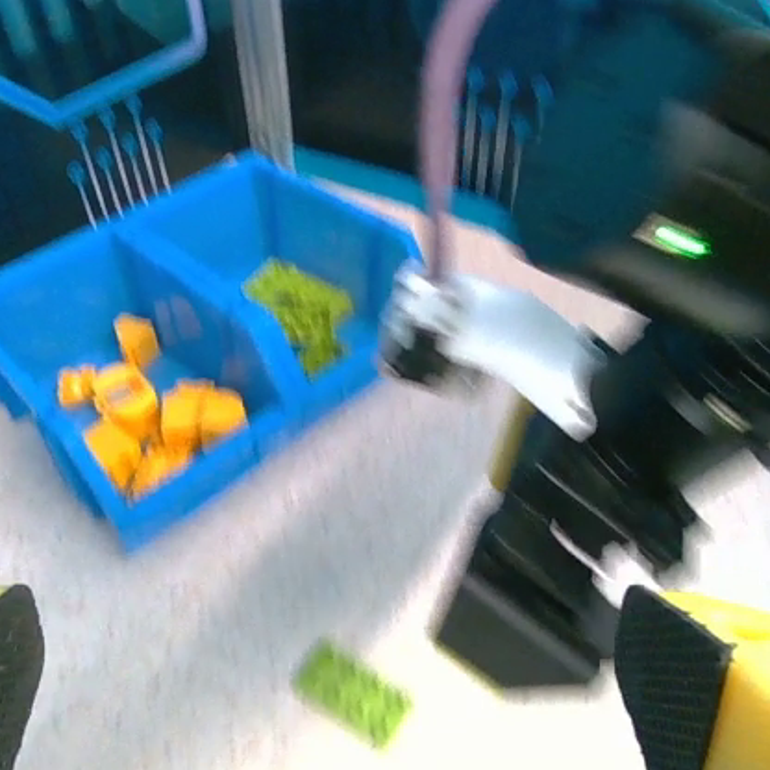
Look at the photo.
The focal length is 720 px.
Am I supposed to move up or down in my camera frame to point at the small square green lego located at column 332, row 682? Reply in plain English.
It has to go down to point at the small square green lego located at column 332, row 682.
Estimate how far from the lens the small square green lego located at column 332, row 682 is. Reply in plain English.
I'd estimate 0.419 m.
